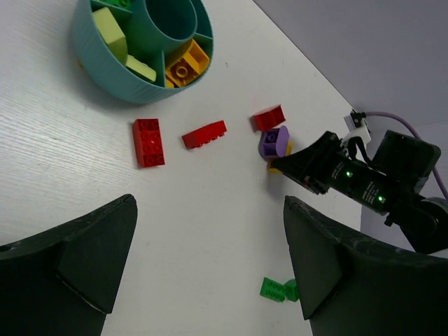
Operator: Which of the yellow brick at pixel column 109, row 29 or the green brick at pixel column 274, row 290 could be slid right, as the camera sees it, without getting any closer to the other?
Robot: The green brick
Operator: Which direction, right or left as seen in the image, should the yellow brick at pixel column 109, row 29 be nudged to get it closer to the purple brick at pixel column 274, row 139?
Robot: Right
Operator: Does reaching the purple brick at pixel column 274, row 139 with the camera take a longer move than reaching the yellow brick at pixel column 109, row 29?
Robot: Yes
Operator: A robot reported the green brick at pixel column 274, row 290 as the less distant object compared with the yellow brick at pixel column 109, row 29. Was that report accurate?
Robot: No
